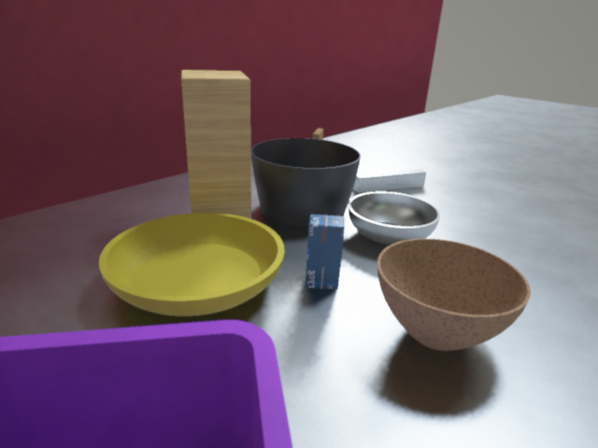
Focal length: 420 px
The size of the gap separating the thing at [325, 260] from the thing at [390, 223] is 0.053 m.
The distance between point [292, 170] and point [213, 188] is 0.070 m.
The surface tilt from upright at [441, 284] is 35°.
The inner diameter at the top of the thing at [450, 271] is 0.082 m.
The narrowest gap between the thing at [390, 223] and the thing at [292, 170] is 0.007 m.
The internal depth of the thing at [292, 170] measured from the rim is 0.059 m.
